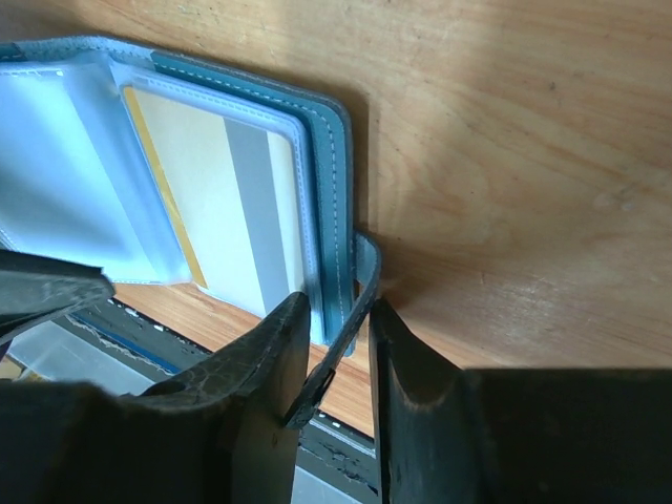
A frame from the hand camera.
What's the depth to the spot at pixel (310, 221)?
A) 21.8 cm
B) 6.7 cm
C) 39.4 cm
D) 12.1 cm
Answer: D
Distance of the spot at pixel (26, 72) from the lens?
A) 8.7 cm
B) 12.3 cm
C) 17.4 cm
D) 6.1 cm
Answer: B
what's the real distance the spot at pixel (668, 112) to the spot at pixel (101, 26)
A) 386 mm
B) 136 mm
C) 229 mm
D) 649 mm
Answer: B
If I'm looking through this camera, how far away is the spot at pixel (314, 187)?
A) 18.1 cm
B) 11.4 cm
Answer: B
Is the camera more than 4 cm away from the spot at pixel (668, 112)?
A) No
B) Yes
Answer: B
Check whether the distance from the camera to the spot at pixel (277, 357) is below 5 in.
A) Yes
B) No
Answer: A
